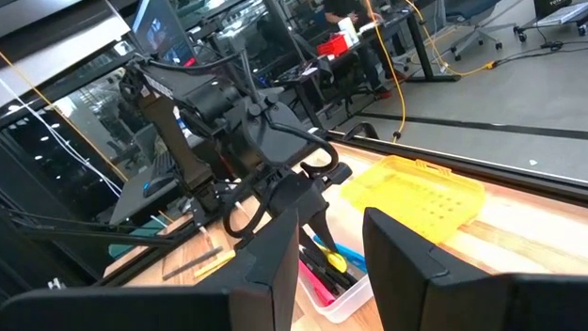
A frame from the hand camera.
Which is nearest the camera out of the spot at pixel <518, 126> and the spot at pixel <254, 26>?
the spot at pixel <518, 126>
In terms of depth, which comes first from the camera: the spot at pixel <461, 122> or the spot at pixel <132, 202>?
the spot at pixel <132, 202>
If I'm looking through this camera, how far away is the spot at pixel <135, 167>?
3.34 m
